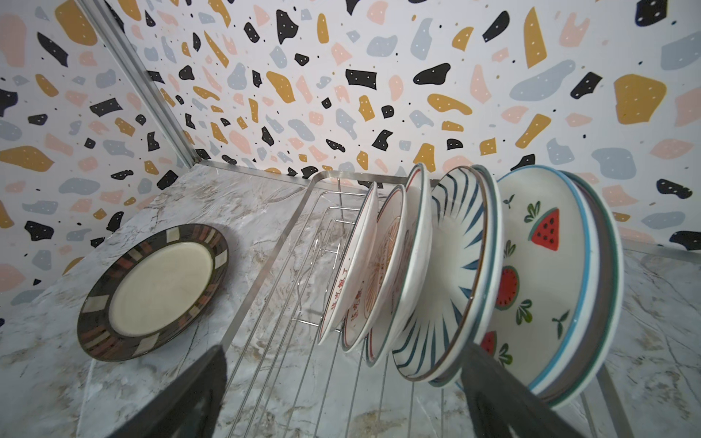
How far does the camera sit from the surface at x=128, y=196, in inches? 23.4
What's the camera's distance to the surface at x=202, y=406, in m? 0.080
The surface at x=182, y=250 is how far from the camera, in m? 0.448
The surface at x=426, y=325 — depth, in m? 0.223
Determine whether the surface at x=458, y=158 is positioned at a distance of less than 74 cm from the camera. Yes
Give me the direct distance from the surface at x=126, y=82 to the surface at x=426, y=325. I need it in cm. 75.2
